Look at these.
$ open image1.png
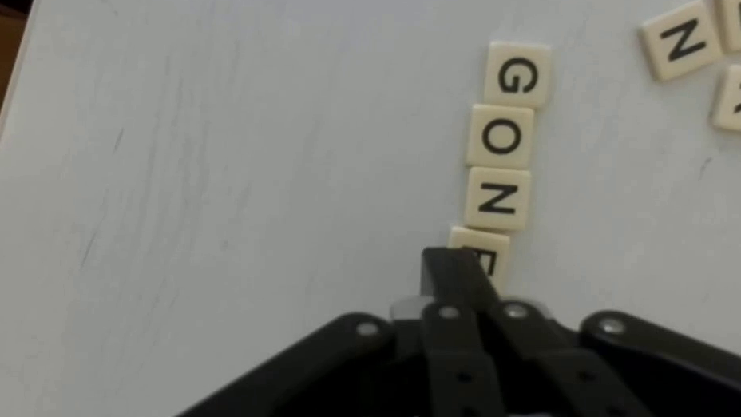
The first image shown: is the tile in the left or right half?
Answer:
right
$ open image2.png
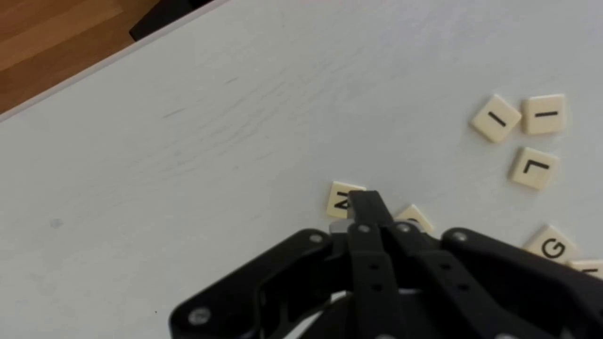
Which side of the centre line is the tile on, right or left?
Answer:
right
